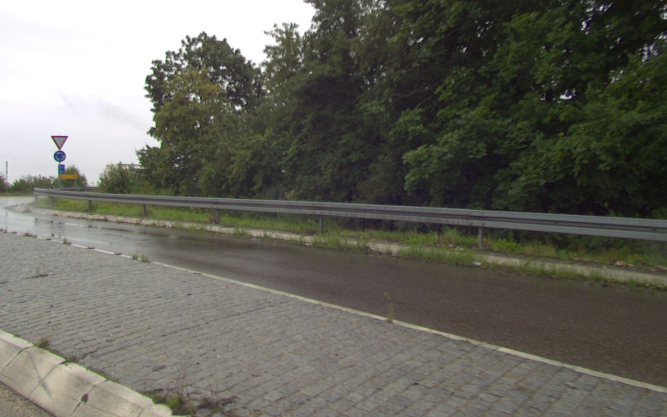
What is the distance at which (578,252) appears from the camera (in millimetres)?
11010

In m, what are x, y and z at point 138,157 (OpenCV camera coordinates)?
(-13.21, -3.32, 32.95)

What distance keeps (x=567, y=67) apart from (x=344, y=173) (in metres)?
7.33

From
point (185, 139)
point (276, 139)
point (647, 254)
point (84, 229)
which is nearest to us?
point (647, 254)

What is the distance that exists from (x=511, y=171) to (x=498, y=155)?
630 mm

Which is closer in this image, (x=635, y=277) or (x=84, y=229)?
(x=635, y=277)

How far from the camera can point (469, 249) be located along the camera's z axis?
9226mm

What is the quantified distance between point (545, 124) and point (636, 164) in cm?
258

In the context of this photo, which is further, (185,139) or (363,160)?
(185,139)

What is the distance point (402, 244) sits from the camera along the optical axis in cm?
1069

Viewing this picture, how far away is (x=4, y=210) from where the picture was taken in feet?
75.9

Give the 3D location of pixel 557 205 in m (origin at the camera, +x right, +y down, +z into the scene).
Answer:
(4.76, -0.09, 11.67)

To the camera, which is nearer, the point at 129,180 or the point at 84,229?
the point at 84,229

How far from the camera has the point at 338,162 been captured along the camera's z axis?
1686 cm

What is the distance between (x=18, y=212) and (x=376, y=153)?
713 inches

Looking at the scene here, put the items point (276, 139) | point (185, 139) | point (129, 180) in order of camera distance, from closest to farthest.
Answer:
point (276, 139), point (185, 139), point (129, 180)

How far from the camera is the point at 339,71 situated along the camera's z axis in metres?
16.4

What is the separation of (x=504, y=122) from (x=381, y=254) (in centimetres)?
475

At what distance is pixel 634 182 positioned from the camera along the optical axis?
10.6m

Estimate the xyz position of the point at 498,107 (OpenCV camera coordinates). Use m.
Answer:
(4.15, -2.54, 13.41)

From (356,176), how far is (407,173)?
2010mm

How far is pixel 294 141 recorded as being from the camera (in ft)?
67.3

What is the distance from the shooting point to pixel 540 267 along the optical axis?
8.28 m
